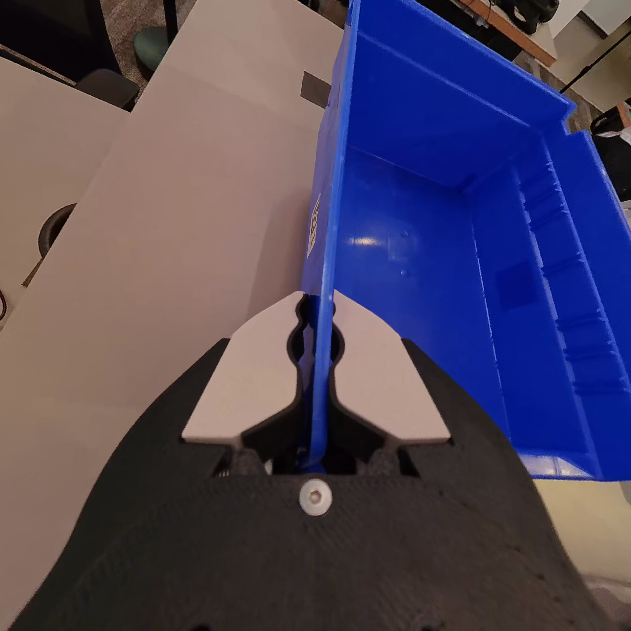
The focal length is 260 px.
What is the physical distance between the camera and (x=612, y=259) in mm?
181

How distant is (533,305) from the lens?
0.715 feet

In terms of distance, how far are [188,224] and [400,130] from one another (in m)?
0.21

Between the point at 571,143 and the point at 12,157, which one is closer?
the point at 571,143

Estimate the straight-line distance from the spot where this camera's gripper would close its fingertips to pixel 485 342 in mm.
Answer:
184

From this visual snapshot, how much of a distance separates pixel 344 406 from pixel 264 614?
0.04 m

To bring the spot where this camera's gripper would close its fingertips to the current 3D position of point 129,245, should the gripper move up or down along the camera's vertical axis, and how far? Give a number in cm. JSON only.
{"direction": "up", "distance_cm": 4.7}

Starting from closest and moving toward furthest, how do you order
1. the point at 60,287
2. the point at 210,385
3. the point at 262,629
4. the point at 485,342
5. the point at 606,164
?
the point at 262,629 < the point at 210,385 < the point at 60,287 < the point at 485,342 < the point at 606,164

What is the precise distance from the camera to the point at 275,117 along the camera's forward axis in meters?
0.31

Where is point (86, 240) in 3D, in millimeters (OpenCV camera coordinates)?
(-178, -58, 206)

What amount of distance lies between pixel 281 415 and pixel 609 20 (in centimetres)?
818.4

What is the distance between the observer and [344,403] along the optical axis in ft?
0.23

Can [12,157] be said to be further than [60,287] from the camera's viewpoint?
Yes

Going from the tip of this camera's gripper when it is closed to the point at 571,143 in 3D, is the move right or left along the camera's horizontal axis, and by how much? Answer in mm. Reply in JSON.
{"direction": "right", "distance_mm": 210}

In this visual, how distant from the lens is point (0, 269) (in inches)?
16.56

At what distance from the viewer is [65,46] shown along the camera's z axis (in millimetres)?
674

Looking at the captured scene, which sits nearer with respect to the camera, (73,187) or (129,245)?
(129,245)

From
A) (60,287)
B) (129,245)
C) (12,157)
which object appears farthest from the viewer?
(12,157)

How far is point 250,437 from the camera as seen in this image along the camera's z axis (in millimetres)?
64

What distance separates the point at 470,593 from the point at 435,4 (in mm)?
1786

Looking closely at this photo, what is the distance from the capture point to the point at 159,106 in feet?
0.85

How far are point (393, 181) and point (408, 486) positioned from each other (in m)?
0.28

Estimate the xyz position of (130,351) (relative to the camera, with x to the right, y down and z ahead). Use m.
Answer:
(-0.137, 0.027, 0.197)

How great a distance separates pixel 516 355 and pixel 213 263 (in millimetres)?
272

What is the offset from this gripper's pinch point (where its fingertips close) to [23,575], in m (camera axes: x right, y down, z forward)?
(-0.165, 0.157, 0.006)

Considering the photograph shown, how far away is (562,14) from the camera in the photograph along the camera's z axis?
3043 millimetres

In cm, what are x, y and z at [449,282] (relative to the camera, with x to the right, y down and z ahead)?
(12.6, -3.1, 25.0)
